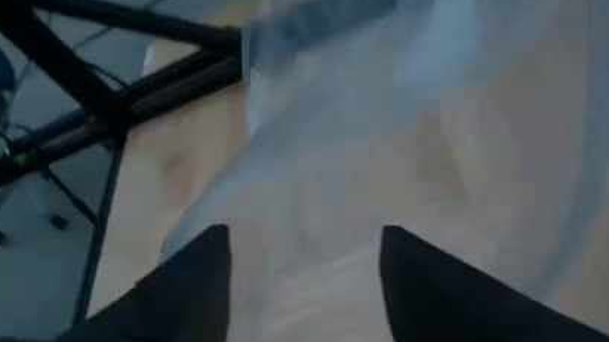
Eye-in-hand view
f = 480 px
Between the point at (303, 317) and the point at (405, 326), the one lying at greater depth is the point at (303, 317).
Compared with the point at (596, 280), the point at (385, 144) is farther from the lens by 12.5 centimetres.
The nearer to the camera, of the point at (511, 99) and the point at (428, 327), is the point at (428, 327).
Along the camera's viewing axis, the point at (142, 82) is 63.6 centimetres out.
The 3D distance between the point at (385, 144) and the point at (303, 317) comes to 16.4 centimetres.
